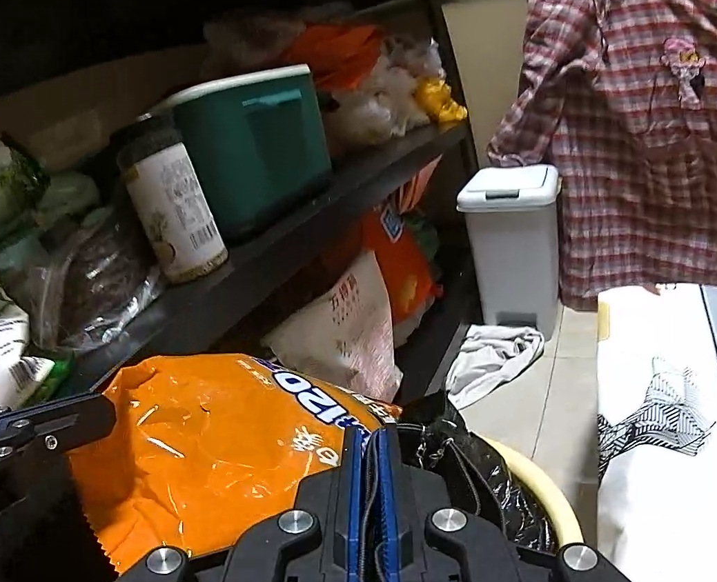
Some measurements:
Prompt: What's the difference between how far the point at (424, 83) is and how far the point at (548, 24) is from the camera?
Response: approximately 18.4 cm

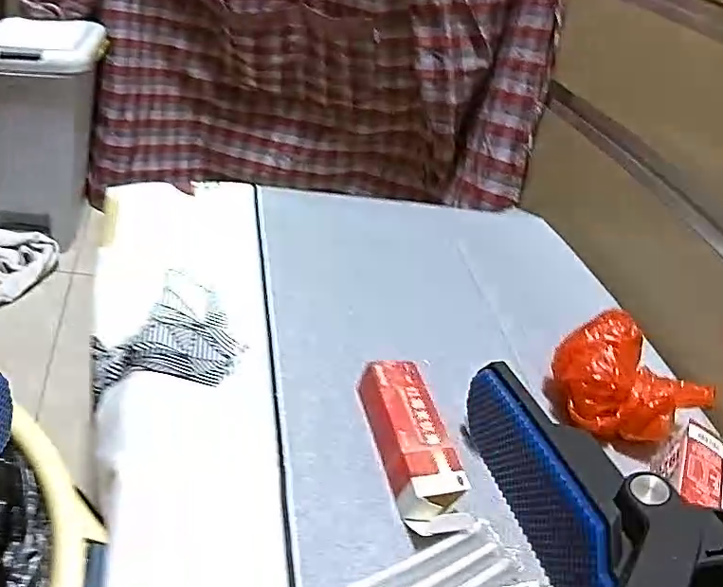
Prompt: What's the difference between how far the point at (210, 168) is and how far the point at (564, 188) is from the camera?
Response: approximately 35.5 cm

